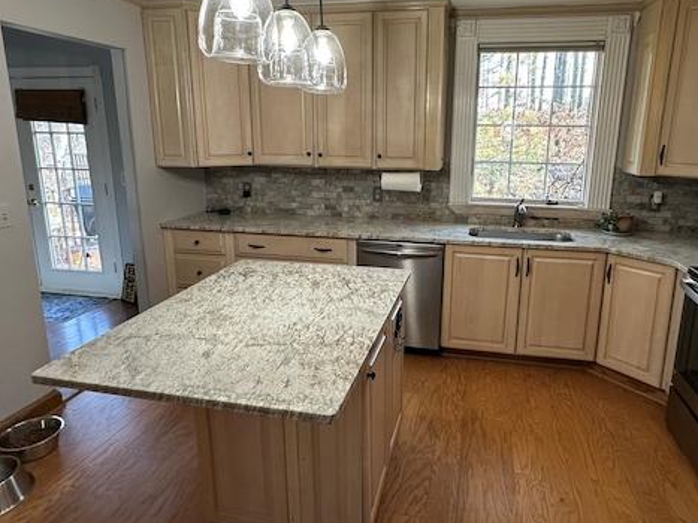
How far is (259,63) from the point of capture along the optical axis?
4.52ft

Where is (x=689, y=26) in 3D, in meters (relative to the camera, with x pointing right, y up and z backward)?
(1.92, 1.33, -2.40)

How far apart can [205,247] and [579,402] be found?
2.67 metres

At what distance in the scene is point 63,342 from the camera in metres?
3.51

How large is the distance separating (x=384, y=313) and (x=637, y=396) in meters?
1.98

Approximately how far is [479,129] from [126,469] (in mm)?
2969

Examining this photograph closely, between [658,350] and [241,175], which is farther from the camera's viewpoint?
[241,175]

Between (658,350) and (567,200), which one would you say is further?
(567,200)

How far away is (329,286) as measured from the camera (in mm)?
1957

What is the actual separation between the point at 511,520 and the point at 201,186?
127 inches

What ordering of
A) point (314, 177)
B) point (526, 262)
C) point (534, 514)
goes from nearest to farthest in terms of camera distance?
point (534, 514), point (526, 262), point (314, 177)

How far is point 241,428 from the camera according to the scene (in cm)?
159

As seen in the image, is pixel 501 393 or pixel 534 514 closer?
pixel 534 514

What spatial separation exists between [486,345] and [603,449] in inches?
38.0

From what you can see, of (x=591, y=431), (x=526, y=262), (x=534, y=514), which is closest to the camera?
(x=534, y=514)

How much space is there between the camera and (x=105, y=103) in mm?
3887

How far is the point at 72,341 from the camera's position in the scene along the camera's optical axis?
3522 millimetres

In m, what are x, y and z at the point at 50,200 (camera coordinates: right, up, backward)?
(-2.70, 0.56, -4.37)

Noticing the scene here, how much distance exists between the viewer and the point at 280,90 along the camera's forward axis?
3.27 meters

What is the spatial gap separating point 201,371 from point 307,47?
3.45ft

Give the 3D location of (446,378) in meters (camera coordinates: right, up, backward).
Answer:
(0.63, -0.74, -2.94)

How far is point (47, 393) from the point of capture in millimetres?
2703

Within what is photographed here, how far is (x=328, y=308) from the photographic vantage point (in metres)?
1.71
